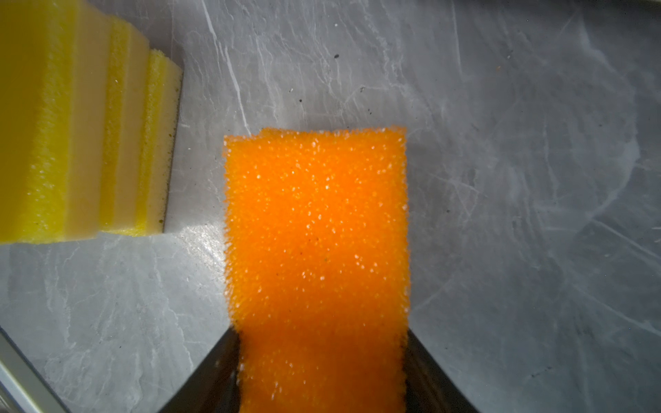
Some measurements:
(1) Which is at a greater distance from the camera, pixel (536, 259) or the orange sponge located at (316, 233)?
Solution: pixel (536, 259)
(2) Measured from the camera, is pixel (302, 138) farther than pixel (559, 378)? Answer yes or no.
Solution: no
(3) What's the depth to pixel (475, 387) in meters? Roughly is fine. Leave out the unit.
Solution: 0.14
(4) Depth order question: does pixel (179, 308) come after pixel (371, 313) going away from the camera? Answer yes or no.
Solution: yes
